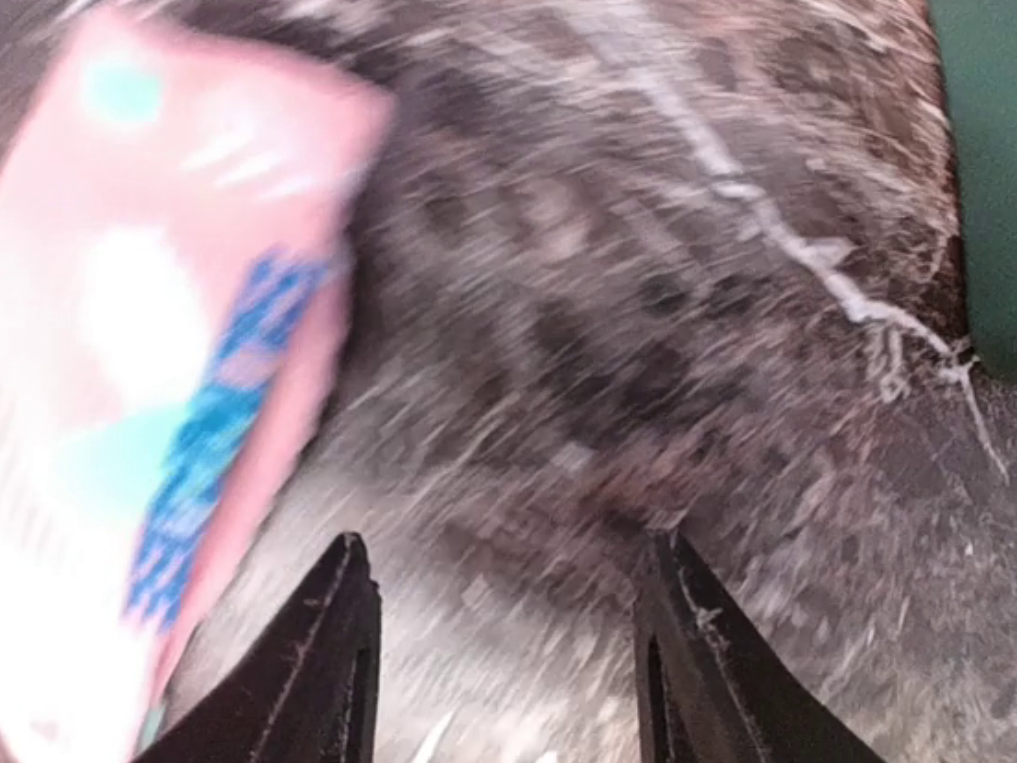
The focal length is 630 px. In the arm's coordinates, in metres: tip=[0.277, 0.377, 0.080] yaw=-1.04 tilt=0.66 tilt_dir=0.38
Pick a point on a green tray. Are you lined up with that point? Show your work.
Green tray: at (1012, 52)
Spot straight below the gripper: (477, 469)
Gap right in the image: about 0.141 m
Gap up in the image: about 0.108 m
Image right, in the arm's axes = (cos(yaw), sin(yaw)) = (cos(-1.04), sin(-1.04)) = (0.506, -0.862)
Image up, in the arm's axes = (-sin(yaw), cos(yaw)) = (0.862, 0.506)
Move = gap right * image right + gap up * image up = 0.141 * (0.506, -0.862) + 0.108 * (0.862, 0.506) = (0.164, -0.067) m
New position = tip + move = (0.277, 0.377) + (0.164, -0.067) = (0.441, 0.310) m
Length of the move = sqrt(0.164^2 + (-0.067)^2) = 0.177 m
Lined up (within 0.02 m)? 0.177 >= 0.02, so no
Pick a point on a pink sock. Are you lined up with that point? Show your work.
Pink sock: at (140, 328)
Spot straight below the gripper: (477, 469)
Gap right in the image: about -0.068 m
Gap up in the image: about 0.032 m
Image right, in the arm's axes = (cos(yaw), sin(yaw)) = (cos(-1.04), sin(-1.04)) = (0.506, -0.862)
Image up, in the arm's axes = (-sin(yaw), cos(yaw)) = (0.862, 0.506)
Move = gap right * image right + gap up * image up = -0.068 * (0.506, -0.862) + 0.032 * (0.862, 0.506) = (-0.007, 0.075) m
New position = tip + move = (0.277, 0.377) + (-0.007, 0.075) = (0.270, 0.452) m
Length of the move = sqrt((-0.007)^2 + 0.075^2) = 0.075 m
Lined up (within 0.02 m)? 0.075 >= 0.02, so no
